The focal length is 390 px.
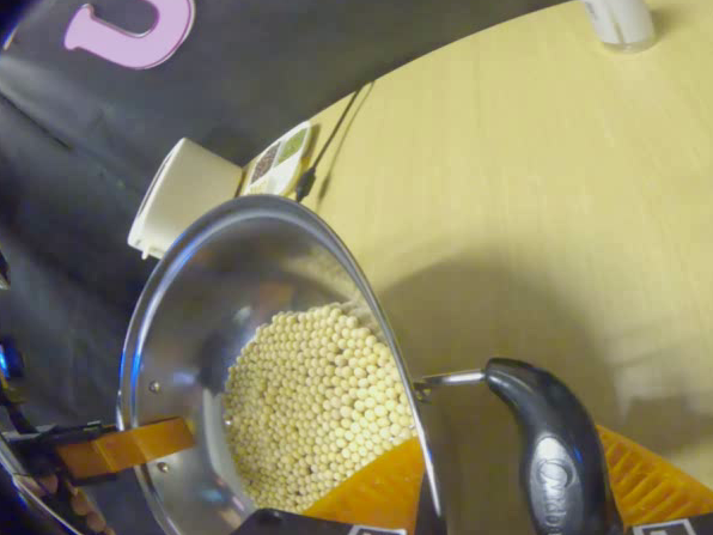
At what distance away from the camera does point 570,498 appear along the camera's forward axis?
0.07m

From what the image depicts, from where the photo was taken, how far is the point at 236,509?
228mm

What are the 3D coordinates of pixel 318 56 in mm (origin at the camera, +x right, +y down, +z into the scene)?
(-91, -352, 508)

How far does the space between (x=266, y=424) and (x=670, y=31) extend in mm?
529

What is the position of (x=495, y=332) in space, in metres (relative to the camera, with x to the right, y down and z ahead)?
(0.093, 0.051, 0.245)

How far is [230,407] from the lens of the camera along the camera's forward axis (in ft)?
0.89

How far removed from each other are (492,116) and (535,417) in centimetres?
33.6

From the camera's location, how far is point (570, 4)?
0.34 meters

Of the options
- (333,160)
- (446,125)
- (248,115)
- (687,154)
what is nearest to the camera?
(687,154)

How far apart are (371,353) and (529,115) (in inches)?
10.78

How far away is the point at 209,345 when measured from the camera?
0.920 ft

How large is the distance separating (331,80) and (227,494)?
0.61 metres

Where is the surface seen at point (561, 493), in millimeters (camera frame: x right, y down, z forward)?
(47, 69, 74)

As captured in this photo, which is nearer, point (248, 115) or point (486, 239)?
point (486, 239)

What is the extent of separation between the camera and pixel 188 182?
2.060 ft

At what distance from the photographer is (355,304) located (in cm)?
21.0

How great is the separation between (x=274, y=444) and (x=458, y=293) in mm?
184

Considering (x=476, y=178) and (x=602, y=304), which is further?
(x=476, y=178)

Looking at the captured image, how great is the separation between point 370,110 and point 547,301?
1.355 feet

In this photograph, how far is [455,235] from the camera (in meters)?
0.31

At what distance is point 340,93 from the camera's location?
0.58 metres

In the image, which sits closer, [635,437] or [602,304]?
[635,437]

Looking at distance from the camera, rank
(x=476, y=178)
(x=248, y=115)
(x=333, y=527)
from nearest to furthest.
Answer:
(x=333, y=527)
(x=476, y=178)
(x=248, y=115)
